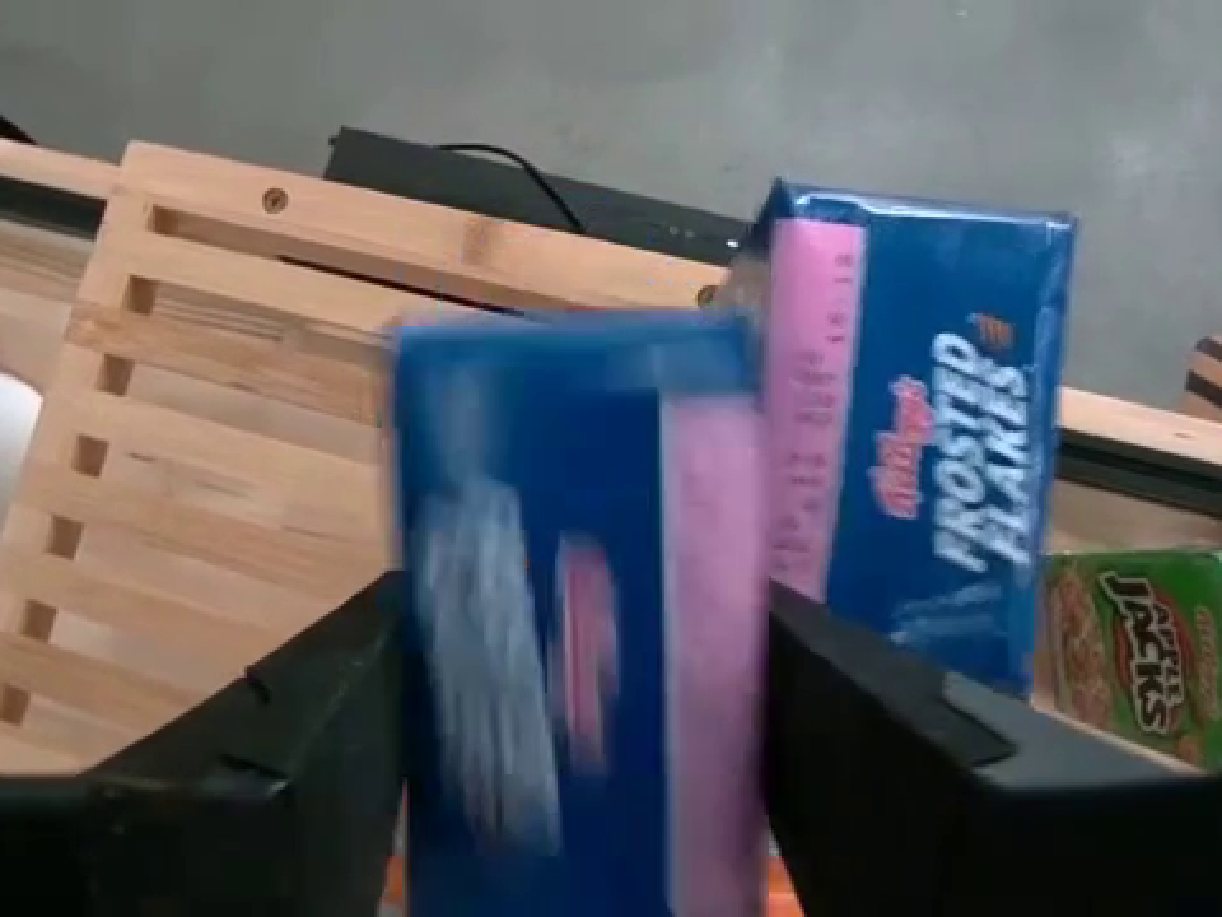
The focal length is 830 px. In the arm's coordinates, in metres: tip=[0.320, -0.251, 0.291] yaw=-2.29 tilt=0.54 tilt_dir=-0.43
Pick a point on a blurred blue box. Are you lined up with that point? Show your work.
Blurred blue box: at (576, 612)
Going straight down, the gripper lands at: (577, 599)
Offset right in the picture ≈ 0.001 m
Offset up in the picture ≈ -0.002 m
Picture right, in the arm's axes = (cos(yaw), sin(yaw)) = (cos(-2.29), sin(-2.29)) = (-0.659, -0.752)
Picture up, in the arm's axes = (-sin(yaw), cos(yaw)) = (0.752, -0.659)
Move = offset right × picture right + offset up × picture up = 0.001 × (-0.659, -0.752) + (-0.002) × (0.752, -0.659) = (-0.002, 0.001) m
Target = tip + move = (0.320, -0.251) + (-0.002, 0.001) = (0.318, -0.250) m
Distance to move = √((-0.002)² + 0.001²) = 0.002 m
Lined up (within 0.02 m)? 0.002 < 0.02, so yes
